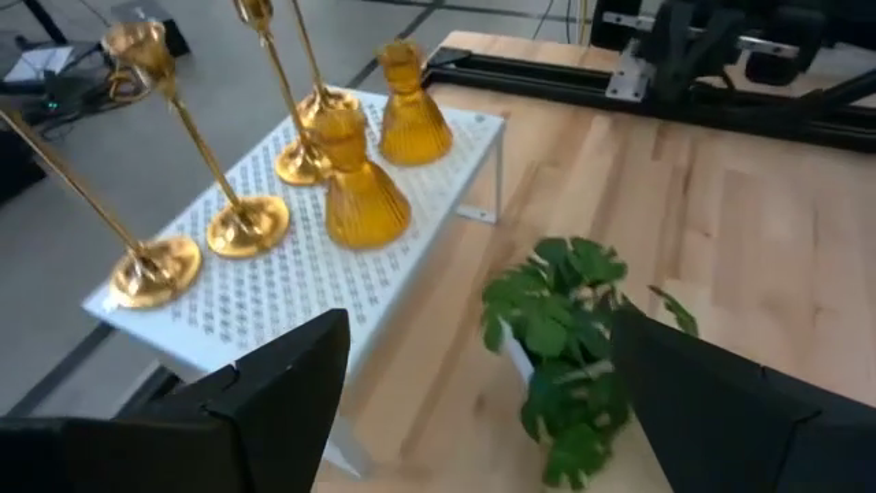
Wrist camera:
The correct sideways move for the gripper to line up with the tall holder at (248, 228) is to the left.
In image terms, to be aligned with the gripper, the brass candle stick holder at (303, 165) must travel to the right.
